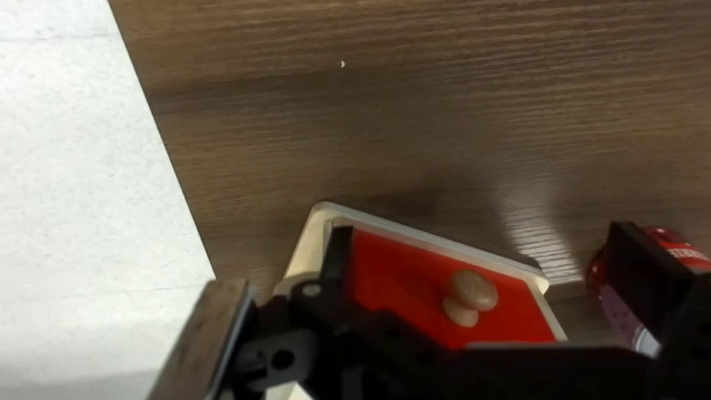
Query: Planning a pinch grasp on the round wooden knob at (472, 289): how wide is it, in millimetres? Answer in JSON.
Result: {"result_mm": 16}
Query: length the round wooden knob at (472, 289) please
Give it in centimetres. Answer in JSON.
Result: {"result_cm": 2.2}
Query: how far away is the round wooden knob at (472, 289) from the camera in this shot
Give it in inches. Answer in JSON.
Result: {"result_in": 8.2}
